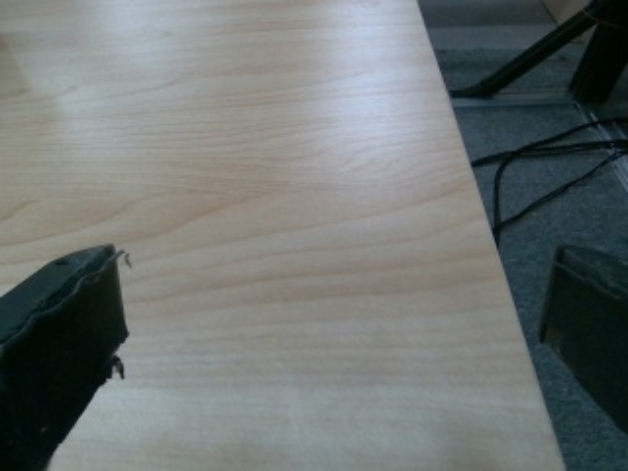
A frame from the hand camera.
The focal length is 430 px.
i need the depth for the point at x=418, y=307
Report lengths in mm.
148 mm

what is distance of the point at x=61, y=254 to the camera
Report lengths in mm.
170 mm

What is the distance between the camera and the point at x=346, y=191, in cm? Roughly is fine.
18 cm

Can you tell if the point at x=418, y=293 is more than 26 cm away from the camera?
Nope

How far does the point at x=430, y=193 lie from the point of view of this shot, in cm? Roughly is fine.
18 cm

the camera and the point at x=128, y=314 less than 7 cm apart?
Nope

